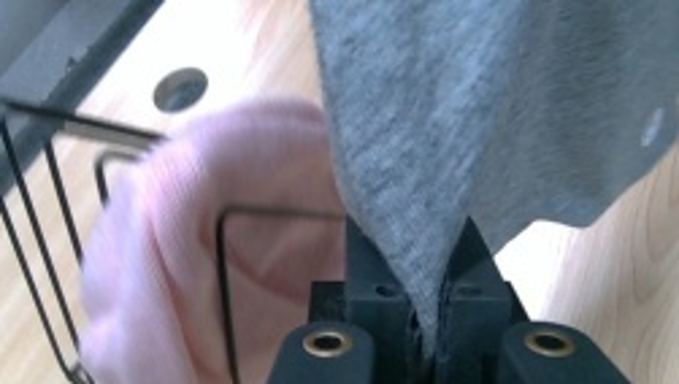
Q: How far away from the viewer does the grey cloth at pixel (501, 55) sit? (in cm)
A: Approximately 8.1 cm
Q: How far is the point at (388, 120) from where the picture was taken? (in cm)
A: Approximately 8.3 cm
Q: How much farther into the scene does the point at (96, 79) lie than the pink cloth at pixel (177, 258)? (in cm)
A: Approximately 124.8 cm
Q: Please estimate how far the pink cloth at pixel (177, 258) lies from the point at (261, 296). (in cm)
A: Approximately 5.4 cm
